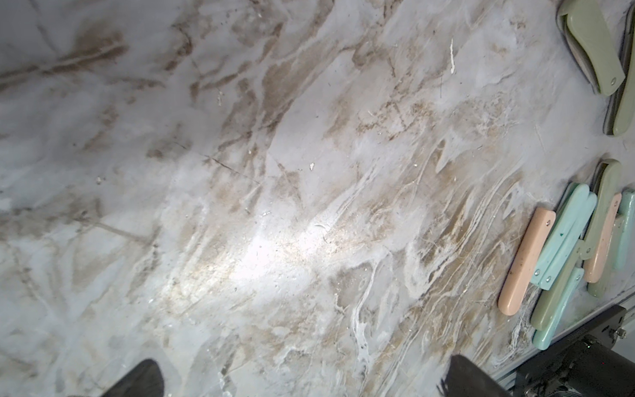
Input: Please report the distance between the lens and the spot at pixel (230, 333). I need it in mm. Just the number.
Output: 171
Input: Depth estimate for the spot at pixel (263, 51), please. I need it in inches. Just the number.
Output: 5.4
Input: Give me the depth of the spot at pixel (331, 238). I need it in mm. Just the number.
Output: 183
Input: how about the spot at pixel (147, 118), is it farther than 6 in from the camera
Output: no
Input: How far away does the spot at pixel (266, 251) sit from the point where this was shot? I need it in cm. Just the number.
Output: 16.7
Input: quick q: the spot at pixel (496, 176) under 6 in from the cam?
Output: no
